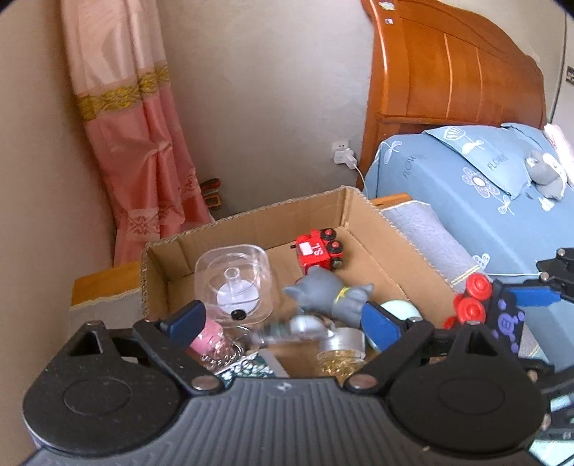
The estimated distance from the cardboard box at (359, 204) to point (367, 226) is 1.1 inches.
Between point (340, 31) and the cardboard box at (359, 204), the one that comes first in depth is the cardboard box at (359, 204).
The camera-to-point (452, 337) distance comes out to 3.2 inches.
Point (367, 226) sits 12.0 inches from the camera.
